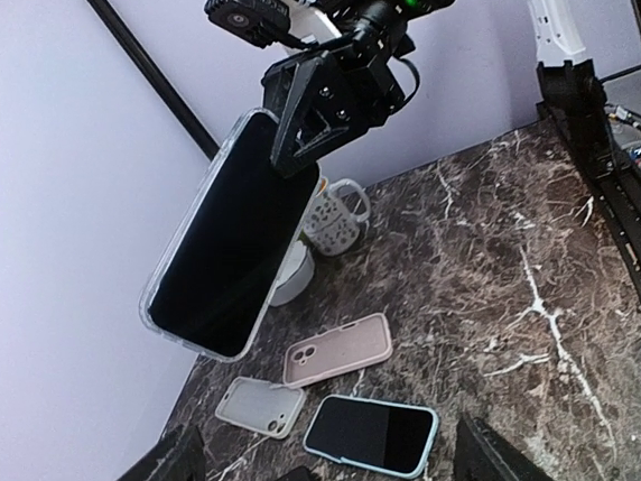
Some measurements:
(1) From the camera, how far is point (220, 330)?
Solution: It's roughly 0.215 meters from the lens.
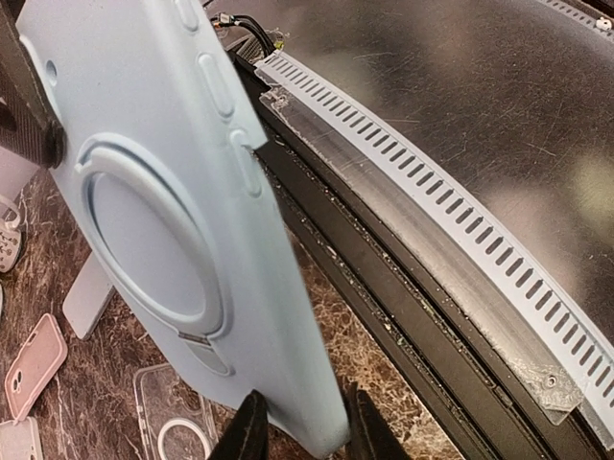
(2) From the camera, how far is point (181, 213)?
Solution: It's roughly 0.062 meters from the lens.
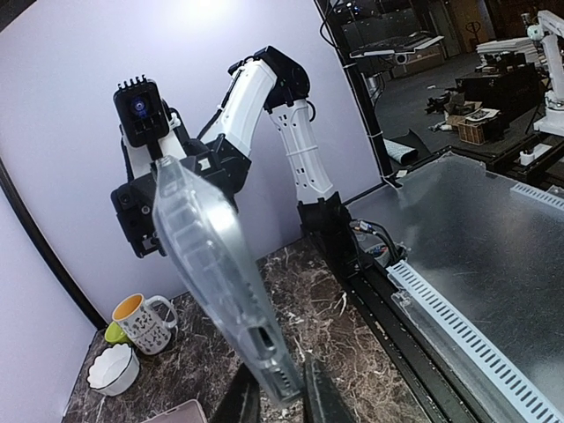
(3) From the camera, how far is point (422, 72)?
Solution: It's roughly 5.591 meters from the lens.
